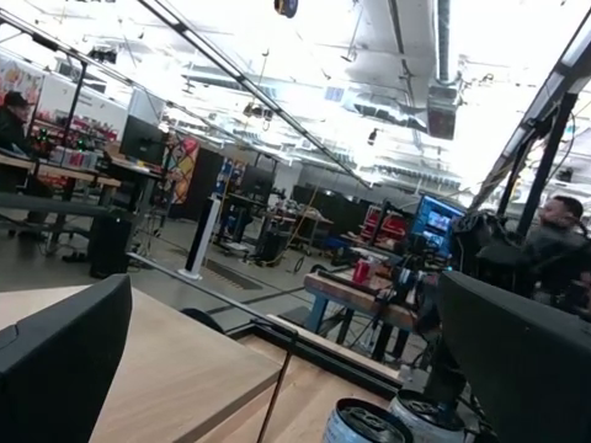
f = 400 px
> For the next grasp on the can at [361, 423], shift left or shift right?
Right.
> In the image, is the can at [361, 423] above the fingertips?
No.
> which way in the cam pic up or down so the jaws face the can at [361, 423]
Down.
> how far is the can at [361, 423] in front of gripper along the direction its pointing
Approximately 112 mm.
